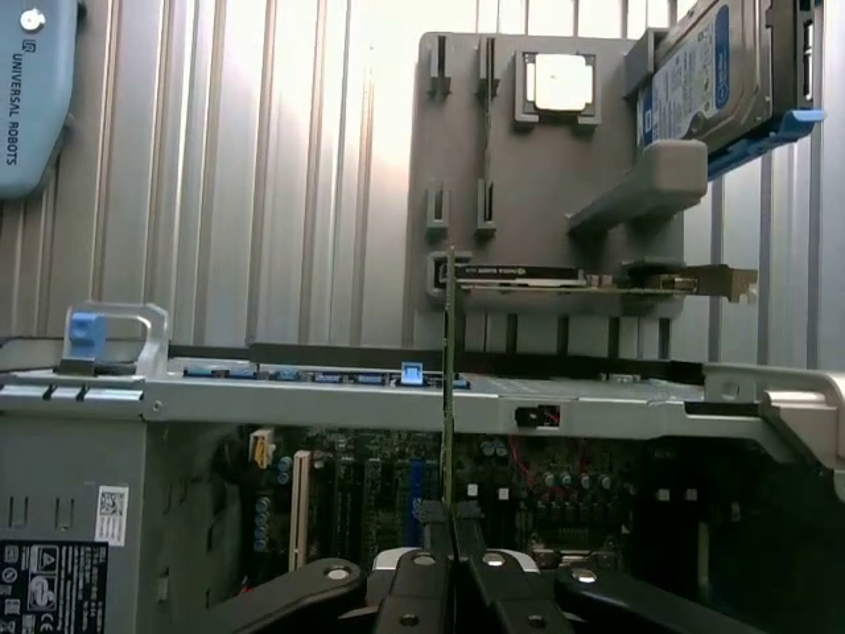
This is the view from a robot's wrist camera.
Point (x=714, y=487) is 0.7 in above the table.
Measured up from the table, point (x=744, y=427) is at 5.3 in.
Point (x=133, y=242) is 0.0 in above the table.
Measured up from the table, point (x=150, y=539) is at 5.5 in.
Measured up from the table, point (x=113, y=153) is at 0.0 in.
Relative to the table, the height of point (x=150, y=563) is 5.4 in.
